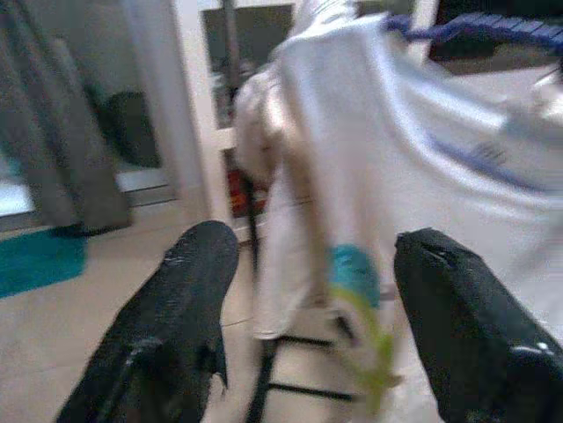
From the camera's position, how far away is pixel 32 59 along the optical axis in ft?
3.310

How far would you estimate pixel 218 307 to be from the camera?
8.3 cm

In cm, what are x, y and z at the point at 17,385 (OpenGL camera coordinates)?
(-69.0, -44.2, -93.3)

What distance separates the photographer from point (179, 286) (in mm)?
68

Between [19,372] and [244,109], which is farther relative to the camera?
[19,372]

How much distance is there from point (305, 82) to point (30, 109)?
1.138 meters

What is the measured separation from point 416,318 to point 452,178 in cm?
18.9

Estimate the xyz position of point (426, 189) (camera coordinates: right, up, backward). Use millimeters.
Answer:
(104, 18, -266)

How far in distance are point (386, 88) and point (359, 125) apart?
1.40 inches

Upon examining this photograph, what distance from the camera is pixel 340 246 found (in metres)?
0.338

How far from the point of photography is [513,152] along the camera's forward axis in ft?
0.784

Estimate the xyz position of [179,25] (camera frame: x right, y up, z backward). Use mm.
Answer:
(-256, 457, -869)

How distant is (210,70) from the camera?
972 millimetres

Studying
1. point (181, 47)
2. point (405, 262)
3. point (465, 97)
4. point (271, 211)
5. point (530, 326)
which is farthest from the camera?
point (181, 47)

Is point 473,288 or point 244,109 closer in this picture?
point 473,288

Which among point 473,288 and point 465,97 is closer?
point 473,288

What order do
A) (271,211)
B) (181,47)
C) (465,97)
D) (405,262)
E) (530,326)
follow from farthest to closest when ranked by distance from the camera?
1. (181,47)
2. (271,211)
3. (465,97)
4. (405,262)
5. (530,326)

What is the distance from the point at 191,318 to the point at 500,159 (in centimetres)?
24.6

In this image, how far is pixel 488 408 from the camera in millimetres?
62

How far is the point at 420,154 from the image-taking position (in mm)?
249

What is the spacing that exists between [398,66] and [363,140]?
2.20 inches

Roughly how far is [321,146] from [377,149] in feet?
0.162

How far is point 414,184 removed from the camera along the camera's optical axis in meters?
0.266
